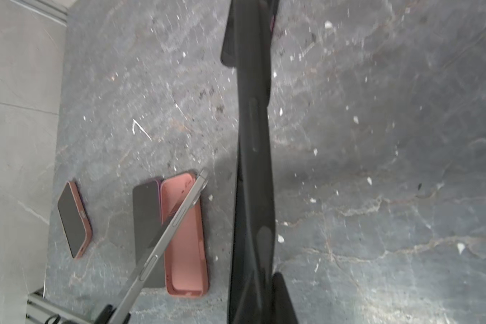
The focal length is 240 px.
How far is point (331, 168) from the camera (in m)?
0.245
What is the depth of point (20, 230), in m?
0.606
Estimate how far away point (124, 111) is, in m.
0.462
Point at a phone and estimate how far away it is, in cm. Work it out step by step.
Pixel: (71, 211)
Edge pixels: (64, 187), (84, 251)
Apparent span = sqrt((84 - 64)**2 + (251 - 187)**2) = 67 px
True span ~ 14.8 cm
Depth = focal length * true span / apparent span = 240 * 14.8 / 67 = 53.0 cm
